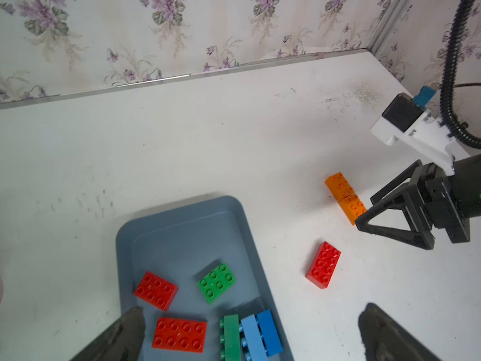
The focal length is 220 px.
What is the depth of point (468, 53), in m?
0.574
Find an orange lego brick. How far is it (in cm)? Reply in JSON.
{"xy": [336, 183], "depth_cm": 43.0}
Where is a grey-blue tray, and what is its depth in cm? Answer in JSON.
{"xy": [179, 242], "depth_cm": 34.9}
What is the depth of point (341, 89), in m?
0.602
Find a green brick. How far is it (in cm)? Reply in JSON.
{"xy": [220, 279], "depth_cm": 31.3}
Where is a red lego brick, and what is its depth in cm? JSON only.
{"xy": [179, 334], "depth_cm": 27.6}
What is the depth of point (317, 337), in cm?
32.0
